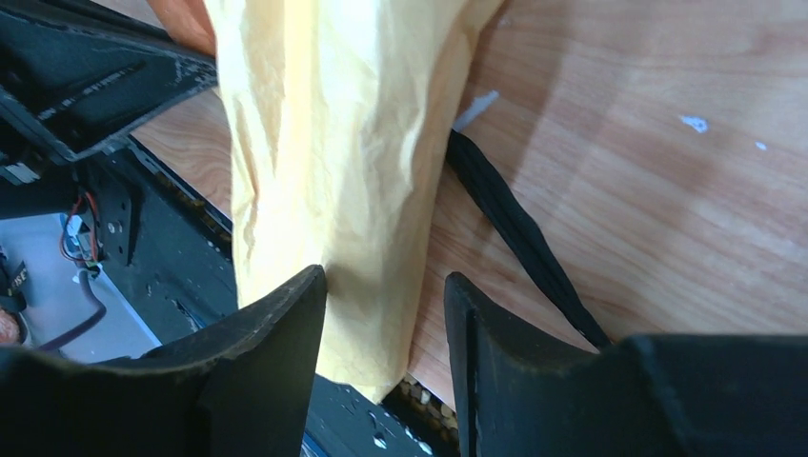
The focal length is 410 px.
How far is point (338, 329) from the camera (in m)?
0.149
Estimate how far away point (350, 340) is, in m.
0.149
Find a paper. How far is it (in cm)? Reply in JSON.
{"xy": [343, 71], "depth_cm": 10.4}
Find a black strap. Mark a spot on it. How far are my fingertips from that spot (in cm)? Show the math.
Where the fingertips would meet: pixel (383, 275), depth ≈ 14.9 cm
Black strap: pixel (483, 183), depth ≈ 14.7 cm
Forward = object depth - fingertip depth = 14.7 - 14.9 = -0.2 cm
Right of the fingertips ≈ 3.6 cm
Down from the fingertips ≈ -3.3 cm
Distance = sqrt(forward^2 + right^2 + down^2) = sqrt((-0.2)^2 + 3.6^2 + (-3.3)^2) = 4.9 cm
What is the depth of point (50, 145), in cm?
18.3
